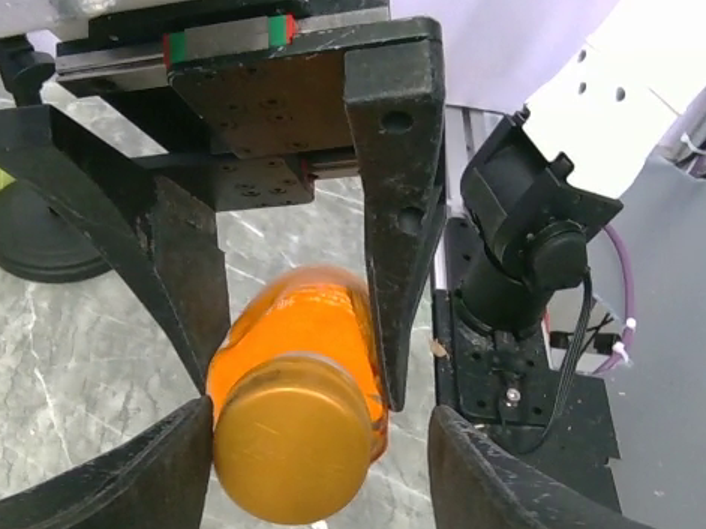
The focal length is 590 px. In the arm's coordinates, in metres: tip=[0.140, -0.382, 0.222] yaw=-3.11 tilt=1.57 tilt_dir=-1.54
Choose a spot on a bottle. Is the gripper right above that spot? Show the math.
Bottle: at (294, 385)
Going straight down, the gripper lands at: (321, 418)
Offset right in the picture ≈ -0.008 m
Offset up in the picture ≈ -0.001 m
Picture right, in the arm's axes = (cos(yaw), sin(yaw)) = (cos(-3.11), sin(-3.11)) = (-1.000, -0.032)
Picture up, in the arm's axes = (-sin(yaw), cos(yaw)) = (0.032, -1.000)
Move = offset right × picture right + offset up × picture up = -0.008 × (-1.000, -0.032) + (-0.001) × (0.032, -1.000) = (0.008, 0.001) m
Goal = tip + move = (0.140, -0.382) + (0.008, 0.001) = (0.148, -0.381) m
Length of the move = √(0.008² + 0.001²) = 0.008 m
Lined up (within 0.02 m)? 0.008 < 0.02, so yes
